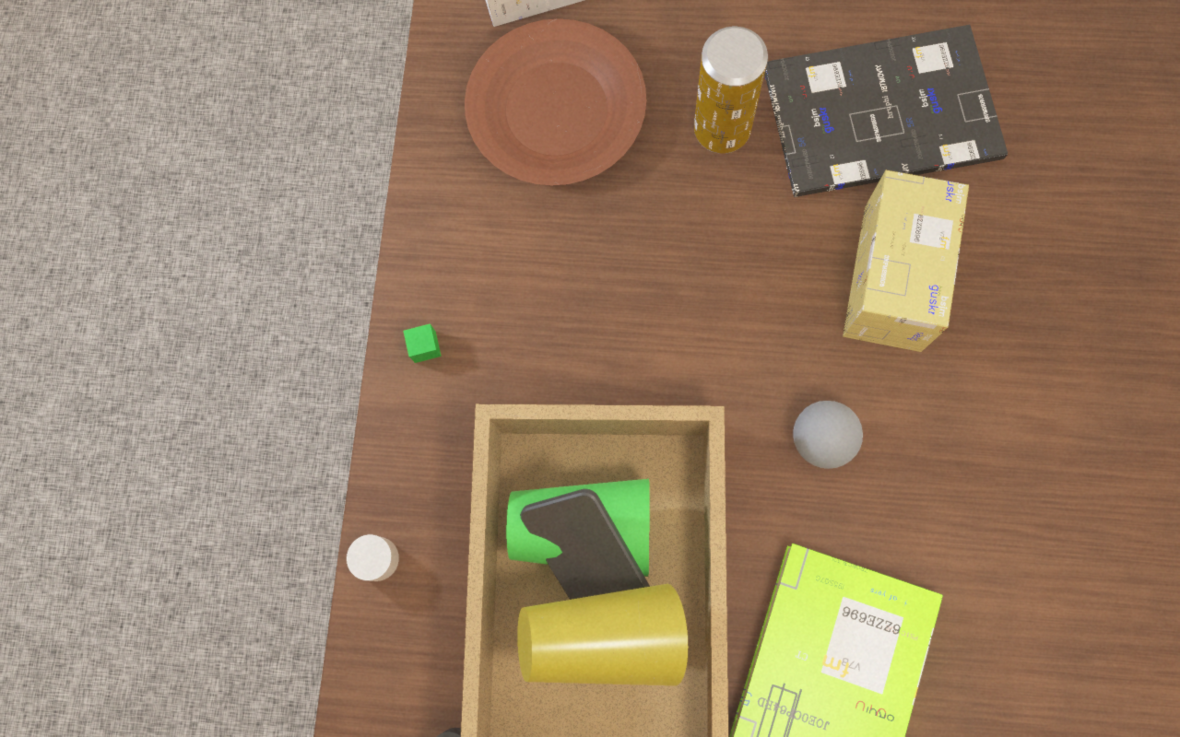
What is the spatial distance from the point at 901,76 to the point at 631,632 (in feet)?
1.863

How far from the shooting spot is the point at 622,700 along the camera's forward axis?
2.730ft

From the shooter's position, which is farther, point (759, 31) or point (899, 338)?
point (759, 31)

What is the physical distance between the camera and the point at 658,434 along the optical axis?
877mm

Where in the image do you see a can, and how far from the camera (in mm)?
(729, 88), 820 mm

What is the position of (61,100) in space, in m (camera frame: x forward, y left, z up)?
(1.945, 1.014, 0.513)

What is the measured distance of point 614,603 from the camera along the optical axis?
2.428 feet

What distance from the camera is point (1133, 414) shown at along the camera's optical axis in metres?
0.868

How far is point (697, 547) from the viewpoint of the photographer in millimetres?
857

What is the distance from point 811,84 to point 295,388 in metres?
1.158

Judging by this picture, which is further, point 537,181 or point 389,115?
point 389,115

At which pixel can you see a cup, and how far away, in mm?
(606, 639), 722 mm

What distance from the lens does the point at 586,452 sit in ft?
2.888

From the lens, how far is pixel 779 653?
809mm

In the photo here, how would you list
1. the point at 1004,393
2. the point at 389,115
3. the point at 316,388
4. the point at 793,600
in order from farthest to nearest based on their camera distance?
the point at 389,115, the point at 316,388, the point at 1004,393, the point at 793,600

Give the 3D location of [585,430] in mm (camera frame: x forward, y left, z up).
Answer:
(866, 4, -53)

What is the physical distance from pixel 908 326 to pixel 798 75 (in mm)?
273

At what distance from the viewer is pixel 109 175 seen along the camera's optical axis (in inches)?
74.97

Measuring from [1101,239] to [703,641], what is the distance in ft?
1.646
